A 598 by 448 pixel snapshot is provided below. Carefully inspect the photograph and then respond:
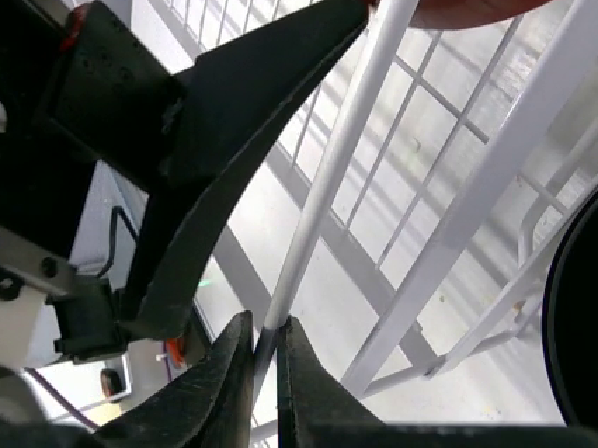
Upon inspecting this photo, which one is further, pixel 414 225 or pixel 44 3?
pixel 414 225

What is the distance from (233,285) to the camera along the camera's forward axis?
0.226 m

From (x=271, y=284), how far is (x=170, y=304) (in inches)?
10.62

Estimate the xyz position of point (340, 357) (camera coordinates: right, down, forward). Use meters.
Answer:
(0.028, 0.090, 0.369)

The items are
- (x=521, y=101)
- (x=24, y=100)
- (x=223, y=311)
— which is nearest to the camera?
(x=521, y=101)

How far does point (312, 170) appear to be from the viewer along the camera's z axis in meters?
0.359

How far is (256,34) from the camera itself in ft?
0.621

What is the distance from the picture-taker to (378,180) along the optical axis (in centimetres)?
30.8

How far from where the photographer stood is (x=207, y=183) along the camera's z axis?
16.8 centimetres

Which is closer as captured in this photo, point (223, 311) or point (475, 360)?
point (475, 360)

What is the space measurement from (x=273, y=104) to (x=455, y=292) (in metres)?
0.151

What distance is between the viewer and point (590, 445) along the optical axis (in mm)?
33

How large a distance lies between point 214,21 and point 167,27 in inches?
2.41

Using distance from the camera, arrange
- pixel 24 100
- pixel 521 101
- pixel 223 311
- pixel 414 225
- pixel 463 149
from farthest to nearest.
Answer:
1. pixel 223 311
2. pixel 414 225
3. pixel 463 149
4. pixel 24 100
5. pixel 521 101

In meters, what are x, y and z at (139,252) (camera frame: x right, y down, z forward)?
(-0.050, 0.009, 0.171)

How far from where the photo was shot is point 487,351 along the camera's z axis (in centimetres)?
25.9

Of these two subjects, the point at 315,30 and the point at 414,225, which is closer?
the point at 315,30

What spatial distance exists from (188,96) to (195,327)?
428 mm

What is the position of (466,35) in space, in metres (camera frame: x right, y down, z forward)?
(0.072, -0.081, 0.243)

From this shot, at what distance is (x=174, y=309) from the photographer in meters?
0.170

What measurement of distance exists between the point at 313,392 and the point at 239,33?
0.368 metres

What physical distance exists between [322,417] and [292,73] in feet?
0.384

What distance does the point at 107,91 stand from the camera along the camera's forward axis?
17.7 cm
